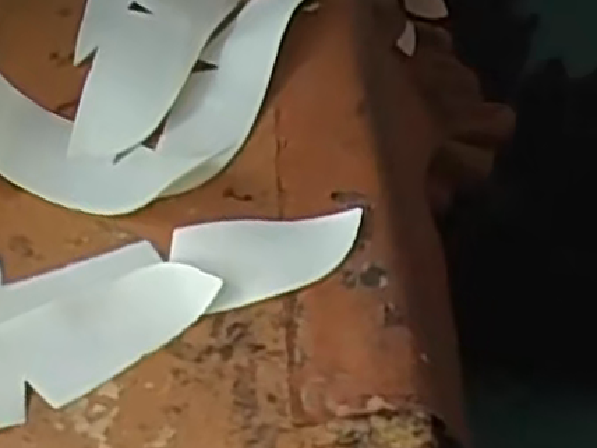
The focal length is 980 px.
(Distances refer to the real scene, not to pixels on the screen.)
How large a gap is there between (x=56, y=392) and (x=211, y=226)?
0.115 meters

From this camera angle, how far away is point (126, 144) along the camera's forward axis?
0.567 m

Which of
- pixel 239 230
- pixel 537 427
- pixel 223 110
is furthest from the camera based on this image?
pixel 537 427

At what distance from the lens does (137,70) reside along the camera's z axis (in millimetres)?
578

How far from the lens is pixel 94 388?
0.463 m

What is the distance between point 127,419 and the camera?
1.468 ft

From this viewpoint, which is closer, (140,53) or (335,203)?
(335,203)

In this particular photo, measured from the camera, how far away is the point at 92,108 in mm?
564

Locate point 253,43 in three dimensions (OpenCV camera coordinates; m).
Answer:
(-0.027, -0.109, 0.591)

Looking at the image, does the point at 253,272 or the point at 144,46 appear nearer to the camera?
the point at 253,272

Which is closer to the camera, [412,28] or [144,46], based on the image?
[144,46]

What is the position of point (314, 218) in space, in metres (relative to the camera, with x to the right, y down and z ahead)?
(0.008, -0.003, 0.508)

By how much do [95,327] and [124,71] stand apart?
0.552 feet

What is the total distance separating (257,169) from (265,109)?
0.172ft

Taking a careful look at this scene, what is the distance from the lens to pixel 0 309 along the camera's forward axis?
489mm

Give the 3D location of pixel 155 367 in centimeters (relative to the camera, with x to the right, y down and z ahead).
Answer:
(-6.8, 6.8, 46.4)

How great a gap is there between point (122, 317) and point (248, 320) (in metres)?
0.065

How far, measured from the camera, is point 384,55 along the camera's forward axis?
123.7cm

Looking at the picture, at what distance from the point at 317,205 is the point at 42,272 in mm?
149

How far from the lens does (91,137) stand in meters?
0.562

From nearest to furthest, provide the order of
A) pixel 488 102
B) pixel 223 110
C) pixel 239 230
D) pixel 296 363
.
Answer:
1. pixel 296 363
2. pixel 239 230
3. pixel 223 110
4. pixel 488 102

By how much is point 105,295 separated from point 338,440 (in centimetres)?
14.5

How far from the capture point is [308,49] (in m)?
0.604
